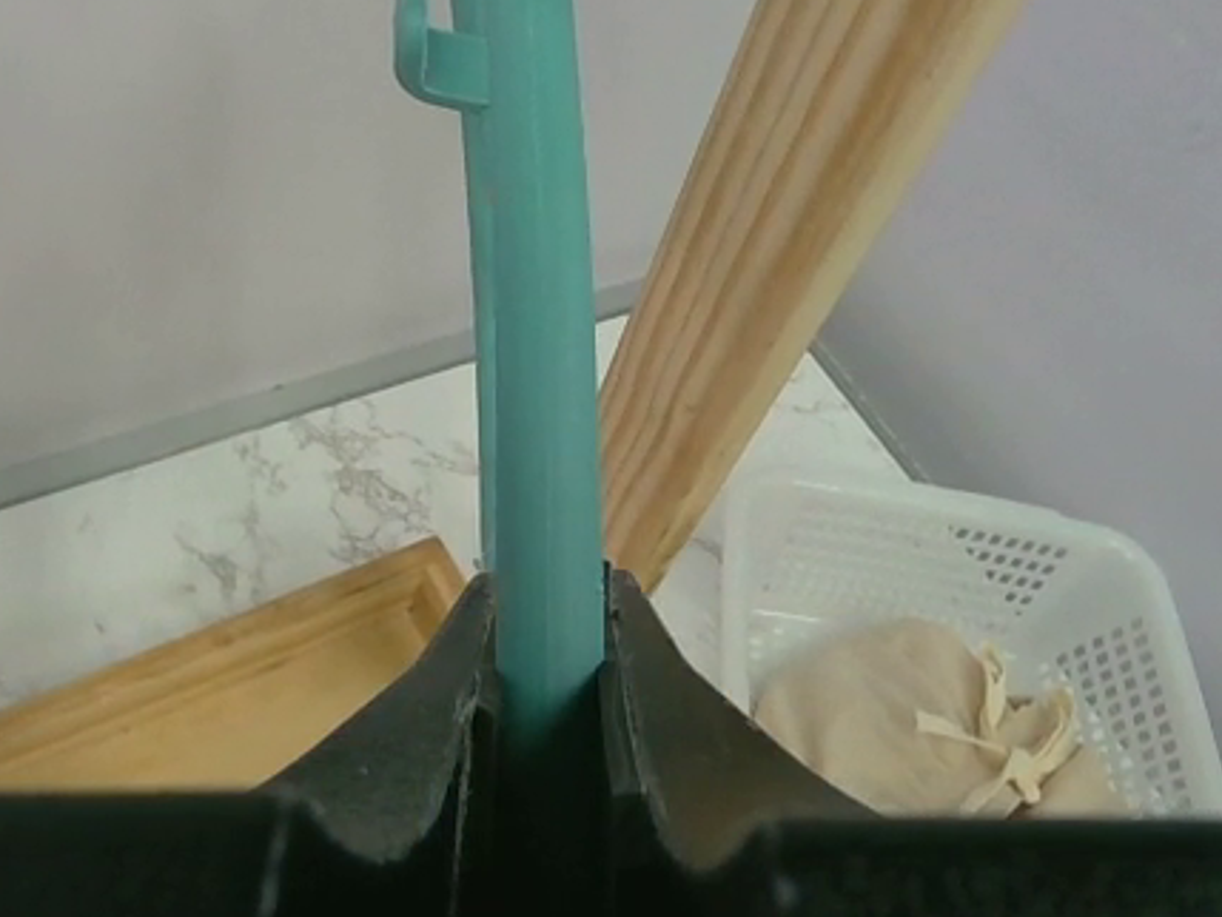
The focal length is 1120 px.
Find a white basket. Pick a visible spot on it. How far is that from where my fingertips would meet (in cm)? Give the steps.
Where the fingertips would meet: pixel (553, 599), depth: about 14.9 cm
White basket: pixel (824, 556), depth: about 65.8 cm
Ahead = object depth - fingertip depth = 65.8 - 14.9 = 50.9 cm
Right of the fingertips: about 15.4 cm
Down from the fingertips: about 3.8 cm
Straight-line distance = sqrt(ahead^2 + right^2 + down^2) = sqrt(50.9^2 + 15.4^2 + 3.8^2) = 53.3 cm
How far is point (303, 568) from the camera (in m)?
0.64
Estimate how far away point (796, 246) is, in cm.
25.1
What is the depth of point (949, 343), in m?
0.78
